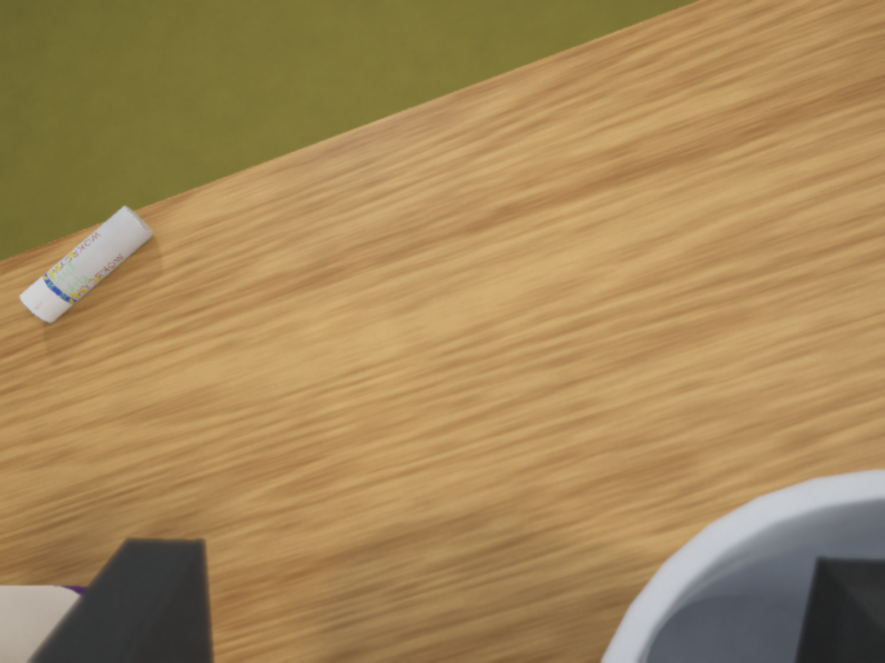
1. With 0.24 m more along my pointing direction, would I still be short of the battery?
No.
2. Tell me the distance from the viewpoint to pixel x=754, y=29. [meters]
0.234
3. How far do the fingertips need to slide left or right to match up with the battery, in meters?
0.138 left
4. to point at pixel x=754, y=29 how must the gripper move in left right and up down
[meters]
0.101 right, 0.097 up
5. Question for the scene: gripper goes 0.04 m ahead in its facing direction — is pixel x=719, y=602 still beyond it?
Yes.
